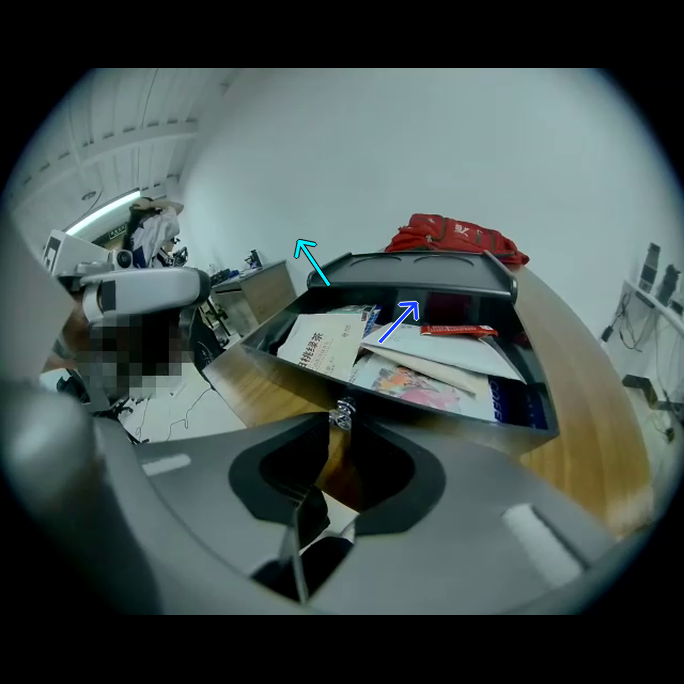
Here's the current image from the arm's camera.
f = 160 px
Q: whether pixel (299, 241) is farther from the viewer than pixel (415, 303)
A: Yes.
